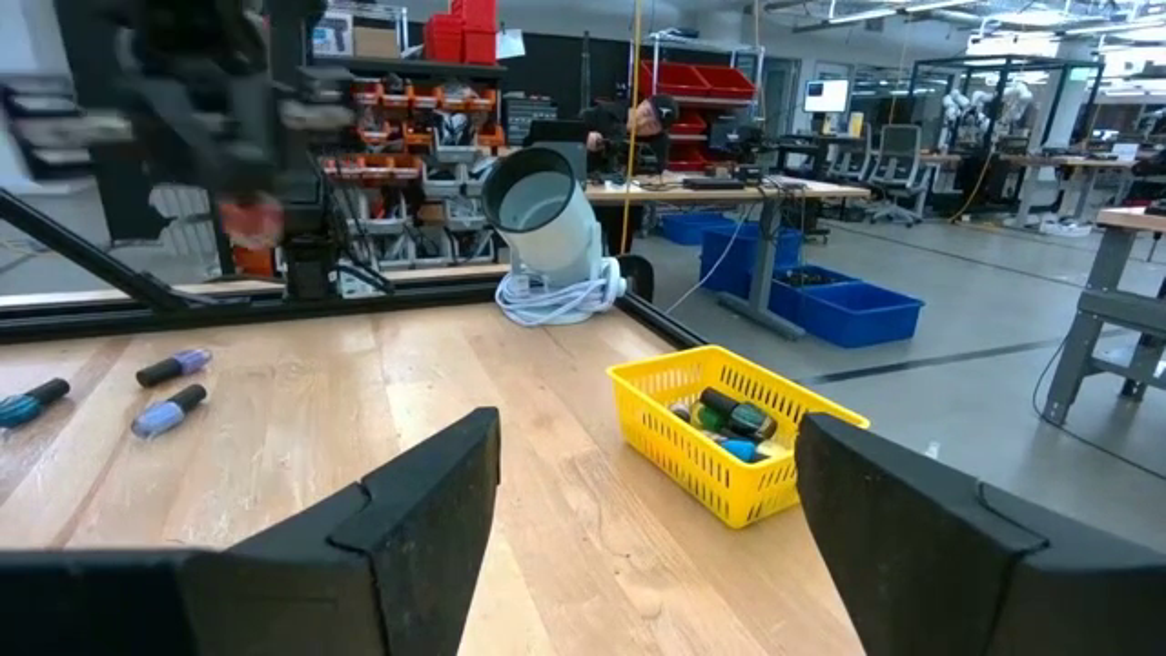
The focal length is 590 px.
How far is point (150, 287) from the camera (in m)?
0.621
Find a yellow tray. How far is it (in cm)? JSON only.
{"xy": [742, 491], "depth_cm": 34.3}
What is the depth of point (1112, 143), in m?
4.820
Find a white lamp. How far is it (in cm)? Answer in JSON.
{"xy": [560, 285], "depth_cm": 70.1}
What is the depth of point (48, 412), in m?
0.460
